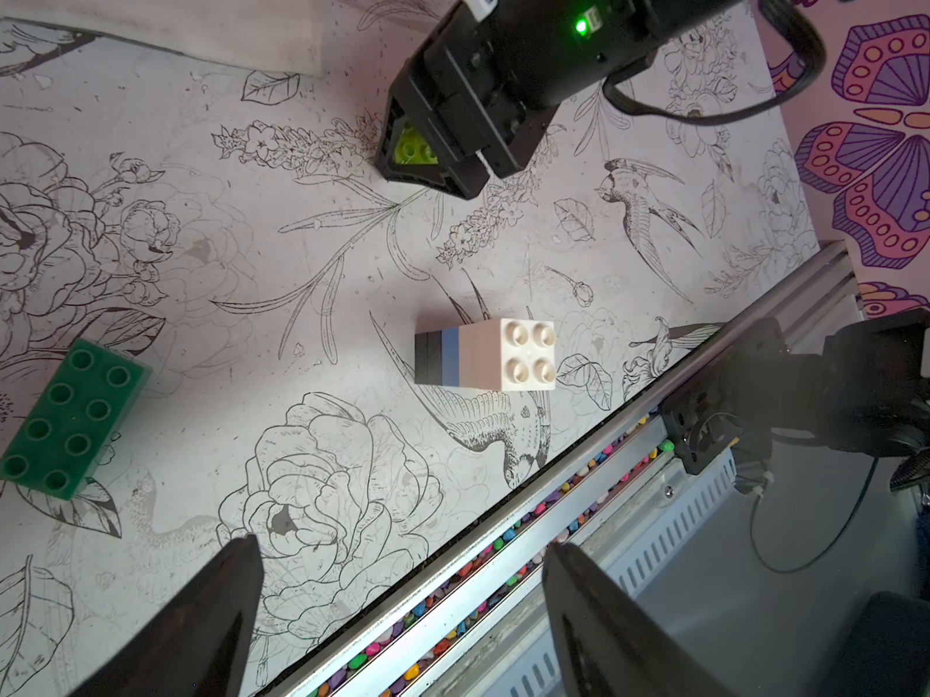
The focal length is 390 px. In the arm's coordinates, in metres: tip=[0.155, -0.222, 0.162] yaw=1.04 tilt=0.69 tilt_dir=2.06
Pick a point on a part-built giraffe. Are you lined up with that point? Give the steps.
Part-built giraffe: pixel (487, 362)
Where the gripper would land, going straight down: (306, 458)
Error right in the picture ≈ 0.070 m
Error up in the picture ≈ 0.050 m
Picture right, in the arm's axes = (cos(yaw), sin(yaw)) = (cos(1.04), sin(1.04)) = (0.506, 0.862)
Picture up, in the arm's axes = (-sin(yaw), cos(yaw)) = (-0.862, 0.506)
Move = error right × picture right + error up × picture up = 0.070 × (0.506, 0.862) + 0.050 × (-0.862, 0.506) = (-0.008, 0.086) m
Goal = tip + move = (0.155, -0.222) + (-0.008, 0.086) = (0.147, -0.136) m
Distance to move = √((-0.008)² + 0.086²) = 0.086 m
Lined up (within 0.02 m)? 0.086 ≥ 0.02, so no
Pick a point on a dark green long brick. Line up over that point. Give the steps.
Dark green long brick: pixel (75, 420)
Where the gripper would land, going straight down: (306, 458)
Error right in the picture ≈ -0.106 m
Error up in the picture ≈ 0.026 m
Picture right, in the arm's axes = (cos(yaw), sin(yaw)) = (cos(1.04), sin(1.04)) = (0.506, 0.862)
Picture up, in the arm's axes = (-sin(yaw), cos(yaw)) = (-0.862, 0.506)
Move = error right × picture right + error up × picture up = -0.106 × (0.506, 0.862) + 0.026 × (-0.862, 0.506) = (-0.076, -0.078) m
Goal = tip + move = (0.155, -0.222) + (-0.076, -0.078) = (0.079, -0.300) m
Distance to move = √((-0.076)² + (-0.078)²) = 0.109 m
Lined up before the move (within 0.02 m)? 0.109 ≥ 0.02, so no
